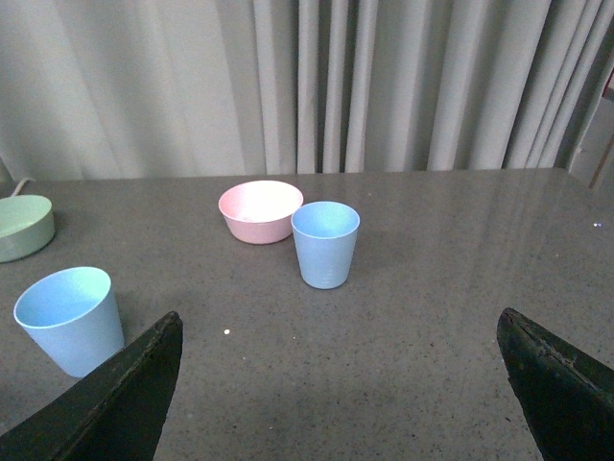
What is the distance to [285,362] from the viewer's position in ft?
1.20

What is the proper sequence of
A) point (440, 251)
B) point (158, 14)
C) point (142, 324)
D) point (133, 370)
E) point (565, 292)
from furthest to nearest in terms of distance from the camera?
point (158, 14) > point (440, 251) > point (565, 292) > point (142, 324) > point (133, 370)

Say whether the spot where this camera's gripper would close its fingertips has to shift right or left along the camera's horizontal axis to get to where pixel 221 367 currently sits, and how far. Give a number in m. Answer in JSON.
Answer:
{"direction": "left", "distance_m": 0.090}

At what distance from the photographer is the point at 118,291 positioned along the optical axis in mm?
454

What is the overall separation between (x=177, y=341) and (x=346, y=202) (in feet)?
1.79

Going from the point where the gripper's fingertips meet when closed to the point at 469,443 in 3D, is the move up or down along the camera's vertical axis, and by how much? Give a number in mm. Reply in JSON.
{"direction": "down", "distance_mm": 142}

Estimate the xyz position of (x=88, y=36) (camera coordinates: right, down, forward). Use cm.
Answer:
(-33.9, -30.8, 58.6)

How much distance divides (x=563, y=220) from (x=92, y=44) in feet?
2.54

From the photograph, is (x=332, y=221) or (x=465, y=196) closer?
(x=332, y=221)

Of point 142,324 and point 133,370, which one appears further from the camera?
point 142,324

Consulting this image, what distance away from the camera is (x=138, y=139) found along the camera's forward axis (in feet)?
2.28

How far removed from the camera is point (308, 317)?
41.3 centimetres

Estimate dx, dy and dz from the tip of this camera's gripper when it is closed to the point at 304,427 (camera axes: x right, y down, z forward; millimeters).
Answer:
(-10, 135, 211)

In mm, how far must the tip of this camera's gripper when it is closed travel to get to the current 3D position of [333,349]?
292

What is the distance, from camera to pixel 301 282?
46.1 cm

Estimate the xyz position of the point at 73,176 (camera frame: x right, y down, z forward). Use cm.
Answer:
(-45.4, -11.4, 73.6)

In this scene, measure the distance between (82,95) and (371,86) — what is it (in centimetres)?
48.7

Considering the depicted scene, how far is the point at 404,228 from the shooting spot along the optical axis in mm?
560

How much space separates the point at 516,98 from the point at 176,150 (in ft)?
1.97

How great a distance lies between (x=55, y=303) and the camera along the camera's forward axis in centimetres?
35.9

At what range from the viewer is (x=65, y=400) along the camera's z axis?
0.221ft

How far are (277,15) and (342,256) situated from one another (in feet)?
1.27

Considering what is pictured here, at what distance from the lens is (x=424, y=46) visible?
60.3 centimetres

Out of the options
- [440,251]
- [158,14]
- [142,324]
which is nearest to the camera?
[142,324]

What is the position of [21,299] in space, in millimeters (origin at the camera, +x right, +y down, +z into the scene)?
(-249, 56, 330)

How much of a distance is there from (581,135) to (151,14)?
2.458 ft

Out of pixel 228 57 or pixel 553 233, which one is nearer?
pixel 553 233
